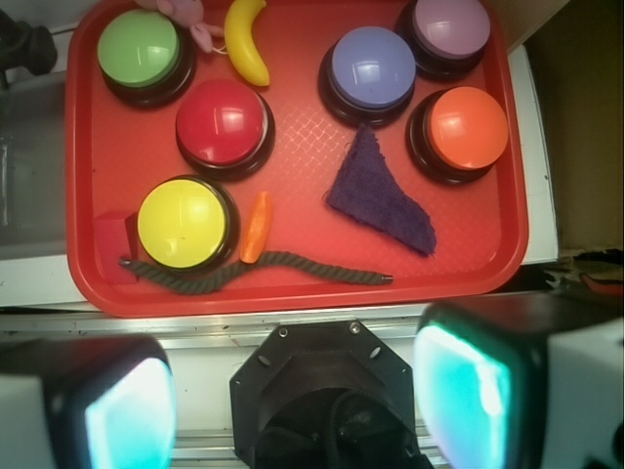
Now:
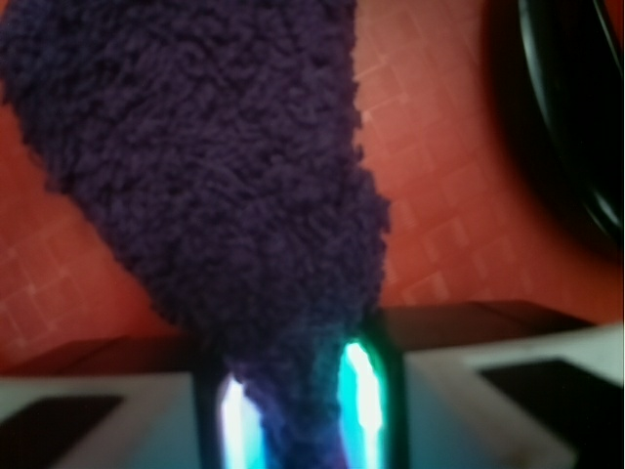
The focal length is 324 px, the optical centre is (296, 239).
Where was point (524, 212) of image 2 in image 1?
[436, 189]
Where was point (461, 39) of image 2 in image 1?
[409, 161]
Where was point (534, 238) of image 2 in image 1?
[441, 193]
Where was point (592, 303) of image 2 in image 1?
[464, 201]
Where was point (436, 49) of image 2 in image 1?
[405, 166]
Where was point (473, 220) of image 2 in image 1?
[426, 195]
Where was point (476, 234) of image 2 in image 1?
[428, 198]
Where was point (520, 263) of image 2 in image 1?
[440, 199]
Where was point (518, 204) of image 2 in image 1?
[434, 188]
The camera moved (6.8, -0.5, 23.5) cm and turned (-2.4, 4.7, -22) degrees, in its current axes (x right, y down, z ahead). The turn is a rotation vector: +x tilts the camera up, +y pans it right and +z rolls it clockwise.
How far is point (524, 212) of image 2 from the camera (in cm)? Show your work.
In image 1: (436, 189)
Lens distortion: too large to triangulate
Depth ≈ 6.1 cm
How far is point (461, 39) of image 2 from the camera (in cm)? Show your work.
In image 1: (409, 161)
Lens distortion: too large to triangulate
Depth ≈ 5.7 cm
